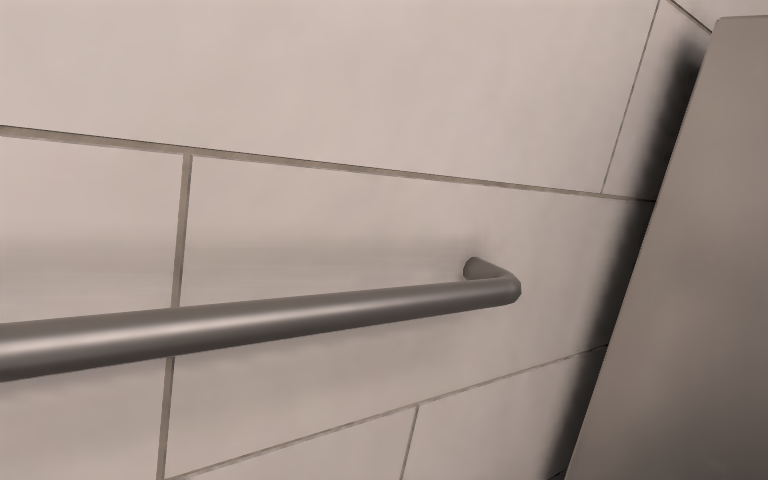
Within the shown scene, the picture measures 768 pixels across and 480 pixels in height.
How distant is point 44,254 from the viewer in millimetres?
216

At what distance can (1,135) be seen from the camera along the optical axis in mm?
195

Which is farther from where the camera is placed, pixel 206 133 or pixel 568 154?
pixel 568 154

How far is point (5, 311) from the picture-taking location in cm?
21.3

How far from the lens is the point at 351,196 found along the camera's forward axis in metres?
0.311

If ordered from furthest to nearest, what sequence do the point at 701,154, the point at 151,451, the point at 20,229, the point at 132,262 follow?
the point at 701,154 → the point at 151,451 → the point at 132,262 → the point at 20,229

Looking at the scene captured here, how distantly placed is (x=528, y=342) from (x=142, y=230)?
0.410 m

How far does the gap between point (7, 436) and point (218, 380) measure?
10.2cm

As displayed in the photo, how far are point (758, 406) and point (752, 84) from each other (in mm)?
313

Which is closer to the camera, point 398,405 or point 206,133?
point 206,133

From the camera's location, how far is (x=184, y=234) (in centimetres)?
25.3

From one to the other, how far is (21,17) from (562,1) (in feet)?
1.184

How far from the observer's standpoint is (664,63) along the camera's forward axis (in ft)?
1.676

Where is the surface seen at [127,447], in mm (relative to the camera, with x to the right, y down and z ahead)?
(-146, 118, 269)

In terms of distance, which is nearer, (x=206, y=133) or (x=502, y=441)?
(x=206, y=133)

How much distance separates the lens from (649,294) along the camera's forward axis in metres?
0.534

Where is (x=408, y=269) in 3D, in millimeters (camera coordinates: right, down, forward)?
(19, 23, 365)

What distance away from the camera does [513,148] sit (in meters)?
0.398

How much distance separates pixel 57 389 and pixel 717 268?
1.851 ft

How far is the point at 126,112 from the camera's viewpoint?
219mm

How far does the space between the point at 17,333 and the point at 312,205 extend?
0.162 metres

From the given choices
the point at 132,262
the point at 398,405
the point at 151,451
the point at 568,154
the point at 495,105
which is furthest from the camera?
the point at 568,154

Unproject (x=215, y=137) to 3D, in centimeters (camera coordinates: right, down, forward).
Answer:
(-8.8, -5.4, 24.6)
